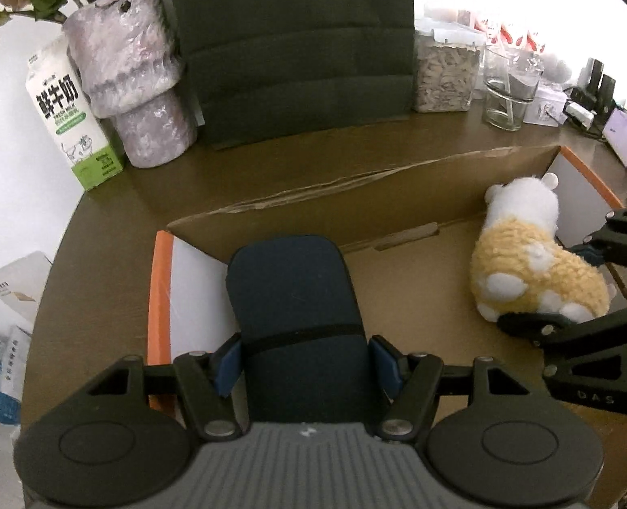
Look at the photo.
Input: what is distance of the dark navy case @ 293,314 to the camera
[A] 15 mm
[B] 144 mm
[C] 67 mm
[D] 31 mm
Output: [B] 144 mm
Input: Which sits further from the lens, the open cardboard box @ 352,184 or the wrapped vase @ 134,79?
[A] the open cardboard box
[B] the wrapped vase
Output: [B] the wrapped vase
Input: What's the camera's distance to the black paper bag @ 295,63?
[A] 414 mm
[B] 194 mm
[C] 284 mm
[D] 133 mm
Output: [C] 284 mm
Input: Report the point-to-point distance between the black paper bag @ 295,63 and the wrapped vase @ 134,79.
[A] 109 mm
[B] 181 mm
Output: [B] 181 mm
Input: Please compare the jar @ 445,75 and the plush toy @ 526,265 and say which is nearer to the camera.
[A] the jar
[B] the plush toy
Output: [B] the plush toy
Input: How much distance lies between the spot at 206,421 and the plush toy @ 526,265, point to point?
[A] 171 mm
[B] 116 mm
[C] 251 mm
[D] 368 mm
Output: [A] 171 mm
